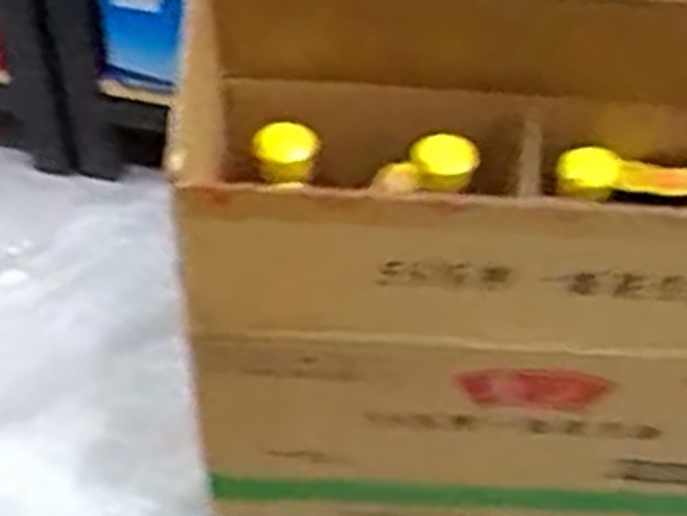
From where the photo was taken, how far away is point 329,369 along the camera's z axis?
2.563 feet

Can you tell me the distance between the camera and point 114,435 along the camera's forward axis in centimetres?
103.0

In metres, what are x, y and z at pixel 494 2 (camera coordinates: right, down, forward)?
(0.109, -0.182, 0.818)

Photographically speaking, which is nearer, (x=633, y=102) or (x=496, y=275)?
(x=496, y=275)

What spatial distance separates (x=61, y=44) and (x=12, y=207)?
0.665 feet

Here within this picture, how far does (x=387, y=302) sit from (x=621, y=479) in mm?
296

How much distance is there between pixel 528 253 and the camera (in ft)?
2.317

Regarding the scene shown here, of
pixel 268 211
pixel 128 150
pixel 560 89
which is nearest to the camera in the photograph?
pixel 268 211

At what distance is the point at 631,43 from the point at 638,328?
246 mm

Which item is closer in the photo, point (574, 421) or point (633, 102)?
point (574, 421)

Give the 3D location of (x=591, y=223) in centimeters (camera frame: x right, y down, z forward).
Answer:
(15.2, -2.1, 68.9)

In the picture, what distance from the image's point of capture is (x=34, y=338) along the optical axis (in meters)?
1.113

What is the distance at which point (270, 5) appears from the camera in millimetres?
852

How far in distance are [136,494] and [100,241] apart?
29.2cm

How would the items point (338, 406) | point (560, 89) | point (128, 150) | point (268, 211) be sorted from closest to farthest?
point (268, 211)
point (338, 406)
point (560, 89)
point (128, 150)

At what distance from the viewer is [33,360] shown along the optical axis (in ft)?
3.597

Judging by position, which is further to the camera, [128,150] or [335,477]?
[128,150]

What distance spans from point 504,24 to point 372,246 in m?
0.237

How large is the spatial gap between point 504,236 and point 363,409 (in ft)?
0.652

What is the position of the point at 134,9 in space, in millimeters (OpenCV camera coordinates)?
(-183, -219, 1026)

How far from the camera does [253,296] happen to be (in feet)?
2.391

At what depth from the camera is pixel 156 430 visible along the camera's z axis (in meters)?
1.027

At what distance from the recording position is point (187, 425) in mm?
1022
